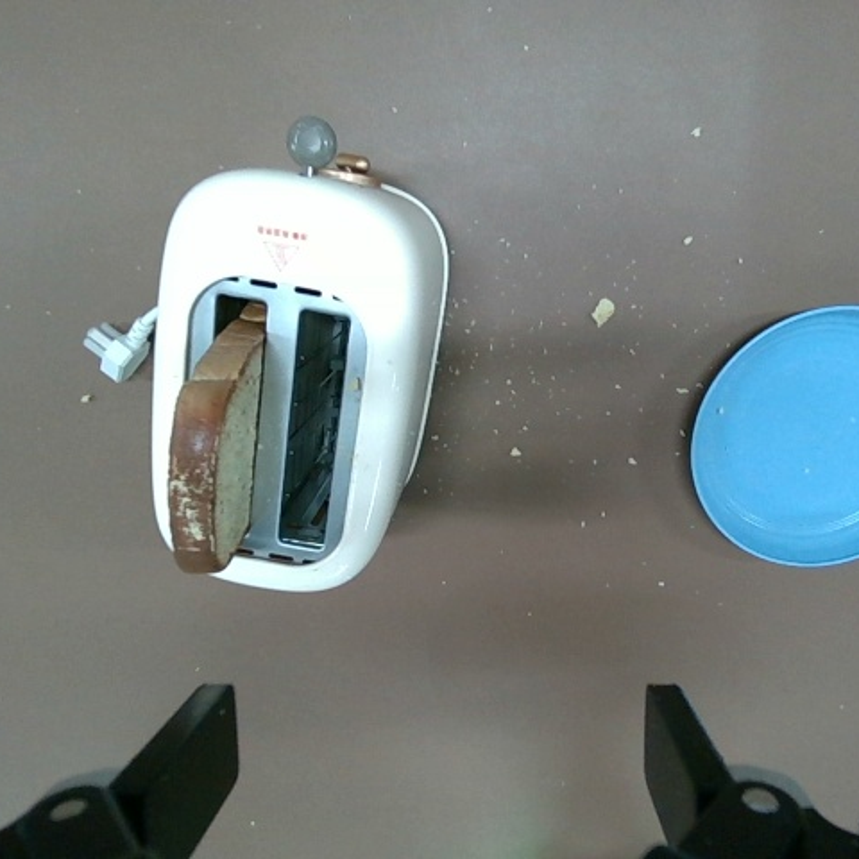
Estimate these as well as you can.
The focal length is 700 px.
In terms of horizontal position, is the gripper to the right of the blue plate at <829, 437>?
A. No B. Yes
A
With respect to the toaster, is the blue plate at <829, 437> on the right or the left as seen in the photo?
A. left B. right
B
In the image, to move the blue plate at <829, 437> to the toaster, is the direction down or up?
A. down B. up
B
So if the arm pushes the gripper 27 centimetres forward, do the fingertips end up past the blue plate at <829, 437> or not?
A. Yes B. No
B
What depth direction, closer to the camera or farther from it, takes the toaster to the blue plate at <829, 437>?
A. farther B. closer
A
